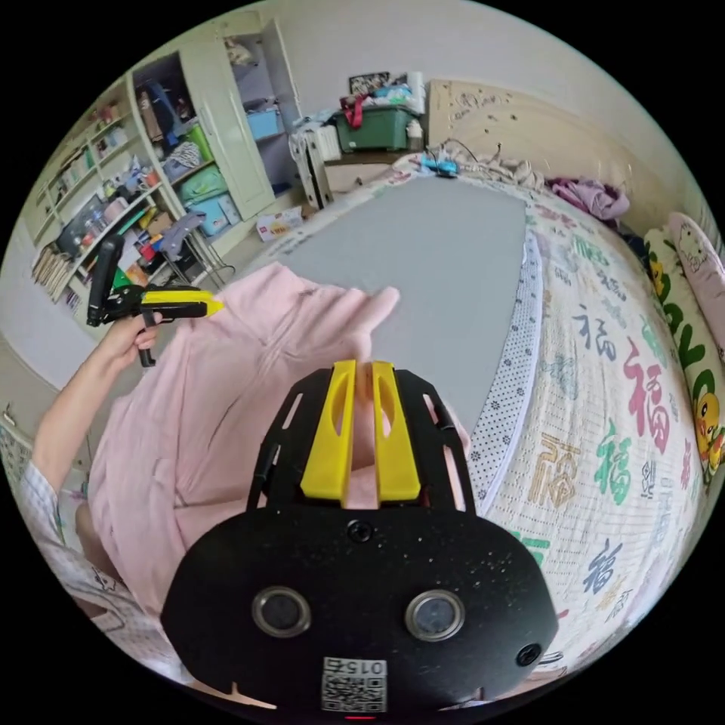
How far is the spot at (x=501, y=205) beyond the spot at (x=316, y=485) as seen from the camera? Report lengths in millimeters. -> about 439 millimeters
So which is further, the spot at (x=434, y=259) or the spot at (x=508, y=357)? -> the spot at (x=434, y=259)
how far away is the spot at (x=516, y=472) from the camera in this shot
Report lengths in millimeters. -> about 185 millimeters
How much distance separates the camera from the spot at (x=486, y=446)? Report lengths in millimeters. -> about 203 millimeters
